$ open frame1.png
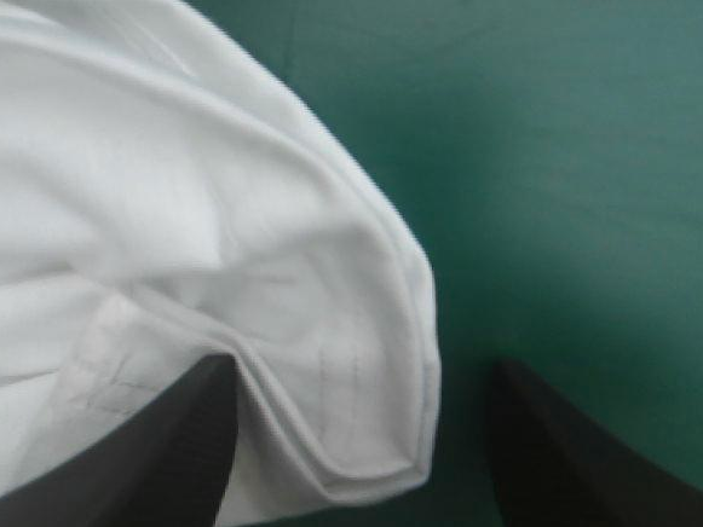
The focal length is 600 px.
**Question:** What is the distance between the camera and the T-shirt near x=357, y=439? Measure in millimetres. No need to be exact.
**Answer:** 122

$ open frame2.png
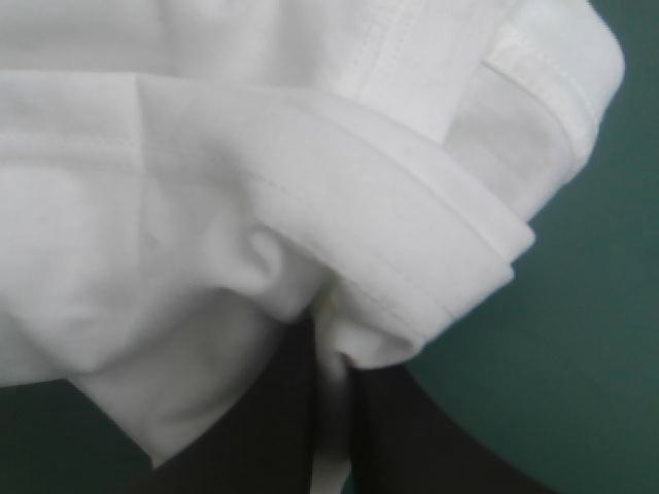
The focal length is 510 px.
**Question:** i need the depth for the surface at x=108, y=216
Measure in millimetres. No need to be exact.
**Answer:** 111

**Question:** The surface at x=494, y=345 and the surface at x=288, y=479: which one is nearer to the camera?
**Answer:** surface at x=288, y=479

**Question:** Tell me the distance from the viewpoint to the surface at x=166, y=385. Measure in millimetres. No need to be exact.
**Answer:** 119

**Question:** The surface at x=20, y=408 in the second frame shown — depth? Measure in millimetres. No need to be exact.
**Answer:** 174

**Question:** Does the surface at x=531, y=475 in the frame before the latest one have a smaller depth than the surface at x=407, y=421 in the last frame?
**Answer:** No

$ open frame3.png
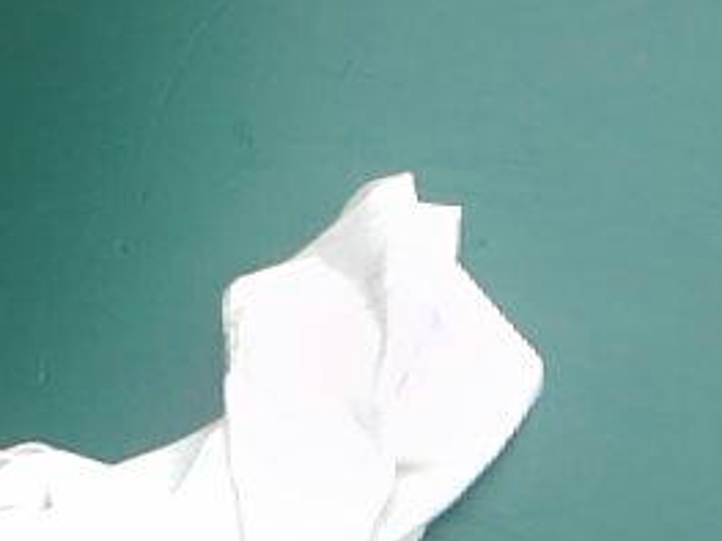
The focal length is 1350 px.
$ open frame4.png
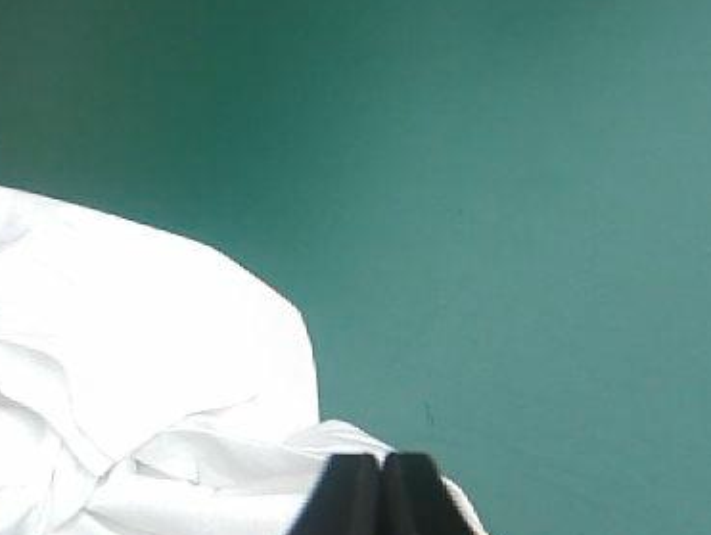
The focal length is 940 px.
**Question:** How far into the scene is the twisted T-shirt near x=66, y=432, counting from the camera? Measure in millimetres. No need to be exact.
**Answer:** 389

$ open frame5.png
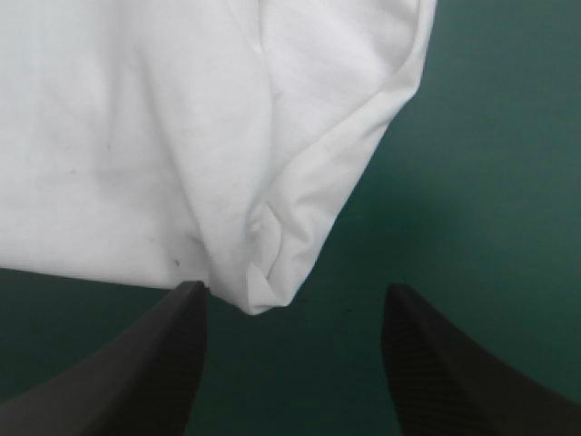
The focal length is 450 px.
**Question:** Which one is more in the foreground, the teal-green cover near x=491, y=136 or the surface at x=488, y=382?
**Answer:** surface at x=488, y=382

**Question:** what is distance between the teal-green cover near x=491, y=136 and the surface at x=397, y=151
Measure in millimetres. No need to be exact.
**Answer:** 35

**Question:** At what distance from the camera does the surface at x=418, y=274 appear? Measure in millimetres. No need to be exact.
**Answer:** 180

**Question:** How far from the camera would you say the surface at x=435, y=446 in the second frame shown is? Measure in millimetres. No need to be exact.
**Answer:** 71

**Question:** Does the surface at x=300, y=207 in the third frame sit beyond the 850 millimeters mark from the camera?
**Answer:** No

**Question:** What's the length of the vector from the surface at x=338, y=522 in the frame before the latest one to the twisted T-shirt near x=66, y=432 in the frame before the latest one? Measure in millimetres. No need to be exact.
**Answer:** 317

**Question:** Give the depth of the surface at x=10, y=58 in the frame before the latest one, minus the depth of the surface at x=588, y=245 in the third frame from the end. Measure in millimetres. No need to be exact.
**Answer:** 91

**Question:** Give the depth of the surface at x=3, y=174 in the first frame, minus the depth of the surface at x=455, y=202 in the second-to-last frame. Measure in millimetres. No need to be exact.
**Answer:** -320

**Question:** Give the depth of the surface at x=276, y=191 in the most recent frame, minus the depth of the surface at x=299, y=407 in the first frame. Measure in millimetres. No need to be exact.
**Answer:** 49

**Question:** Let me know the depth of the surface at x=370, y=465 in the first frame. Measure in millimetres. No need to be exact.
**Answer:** 123

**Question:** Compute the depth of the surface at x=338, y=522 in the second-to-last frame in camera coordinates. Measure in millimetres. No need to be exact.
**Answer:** 98

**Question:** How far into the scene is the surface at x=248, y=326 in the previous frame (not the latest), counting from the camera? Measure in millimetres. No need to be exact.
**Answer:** 409

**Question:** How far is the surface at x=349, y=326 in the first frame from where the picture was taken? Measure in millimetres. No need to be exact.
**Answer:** 116

